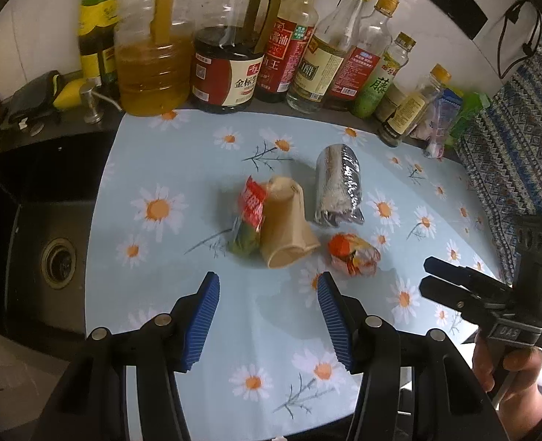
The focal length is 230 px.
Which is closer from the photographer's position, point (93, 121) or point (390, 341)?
point (390, 341)

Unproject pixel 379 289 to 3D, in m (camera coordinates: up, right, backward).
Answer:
(-0.087, 0.138, -0.256)

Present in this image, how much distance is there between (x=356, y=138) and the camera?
1.213 feet

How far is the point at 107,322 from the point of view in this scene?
16.2 cm

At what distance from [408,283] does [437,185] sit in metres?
0.270

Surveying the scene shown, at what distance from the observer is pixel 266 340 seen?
200 millimetres

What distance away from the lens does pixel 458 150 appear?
1.735 feet

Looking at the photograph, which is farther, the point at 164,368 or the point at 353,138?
the point at 353,138

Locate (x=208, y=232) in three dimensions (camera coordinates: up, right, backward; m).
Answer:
(-0.013, -0.066, -0.231)

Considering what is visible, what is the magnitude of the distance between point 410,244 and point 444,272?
113 mm

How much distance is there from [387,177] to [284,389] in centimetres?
35.0

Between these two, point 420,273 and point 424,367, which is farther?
point 420,273

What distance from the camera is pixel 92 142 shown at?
253 millimetres

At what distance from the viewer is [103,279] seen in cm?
17.8

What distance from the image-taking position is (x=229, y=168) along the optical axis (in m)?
0.271

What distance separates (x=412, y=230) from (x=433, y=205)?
115 mm

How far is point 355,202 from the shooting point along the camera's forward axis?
23.4 cm

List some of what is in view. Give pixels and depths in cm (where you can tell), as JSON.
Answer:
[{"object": "squashed brown paper cup", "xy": [287, 229], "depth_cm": 19.0}, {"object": "crumpled orange wrapper", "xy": [354, 255], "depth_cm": 22.0}, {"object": "black sink", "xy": [45, 240]}, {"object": "silver foil bag", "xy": [337, 186], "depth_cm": 23.6}, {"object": "patterned fabric", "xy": [519, 151]}, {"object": "daisy-print cloth", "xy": [269, 328], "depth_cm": 20.6}]
